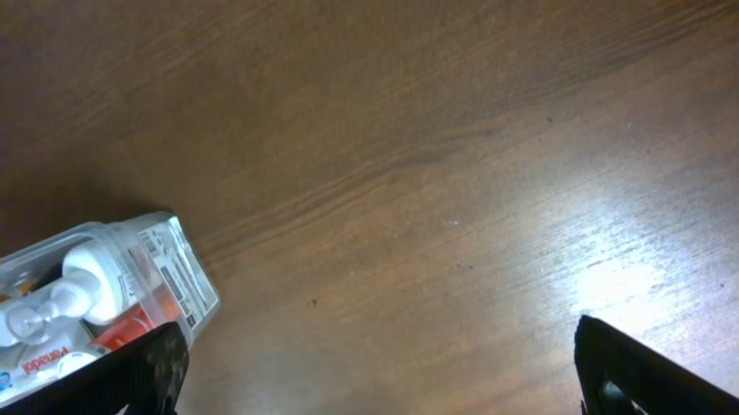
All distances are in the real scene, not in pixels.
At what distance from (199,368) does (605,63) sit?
47.9cm

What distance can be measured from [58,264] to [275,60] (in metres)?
0.228

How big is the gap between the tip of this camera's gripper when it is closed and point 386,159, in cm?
25.1

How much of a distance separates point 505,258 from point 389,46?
0.707ft

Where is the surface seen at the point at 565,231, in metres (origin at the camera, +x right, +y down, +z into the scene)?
(0.180, 0.023, 0.337)

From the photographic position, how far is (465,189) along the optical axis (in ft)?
1.098

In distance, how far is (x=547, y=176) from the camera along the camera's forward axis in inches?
12.92

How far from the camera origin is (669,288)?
343 millimetres

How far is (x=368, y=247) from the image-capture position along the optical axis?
352 mm

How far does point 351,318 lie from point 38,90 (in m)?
0.359

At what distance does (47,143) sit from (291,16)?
259mm

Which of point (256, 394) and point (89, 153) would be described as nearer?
point (89, 153)

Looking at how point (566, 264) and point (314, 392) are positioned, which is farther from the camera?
point (314, 392)

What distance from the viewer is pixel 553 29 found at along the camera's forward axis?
302 mm

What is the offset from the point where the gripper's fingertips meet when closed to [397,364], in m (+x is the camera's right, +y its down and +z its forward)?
(0.032, 0.126, 0.282)

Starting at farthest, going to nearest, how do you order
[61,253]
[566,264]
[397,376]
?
[397,376]
[566,264]
[61,253]

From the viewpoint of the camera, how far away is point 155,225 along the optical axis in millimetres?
316

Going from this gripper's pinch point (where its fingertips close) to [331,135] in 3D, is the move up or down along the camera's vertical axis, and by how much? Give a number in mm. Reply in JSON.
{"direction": "up", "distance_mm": 97}

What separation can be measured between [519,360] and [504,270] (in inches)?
3.82

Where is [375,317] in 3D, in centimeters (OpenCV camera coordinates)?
(1.0, 10.9, 36.7)

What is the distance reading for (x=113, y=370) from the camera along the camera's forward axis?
0.068m

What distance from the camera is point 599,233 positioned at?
336 millimetres

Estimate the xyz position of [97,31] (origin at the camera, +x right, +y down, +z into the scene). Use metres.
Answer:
(-0.235, -0.153, 0.324)

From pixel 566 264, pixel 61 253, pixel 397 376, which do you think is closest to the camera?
pixel 61 253

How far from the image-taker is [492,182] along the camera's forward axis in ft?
1.089

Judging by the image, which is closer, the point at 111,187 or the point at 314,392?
the point at 111,187

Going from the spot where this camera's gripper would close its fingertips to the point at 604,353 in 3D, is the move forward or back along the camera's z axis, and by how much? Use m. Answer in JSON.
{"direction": "back", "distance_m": 0.021}
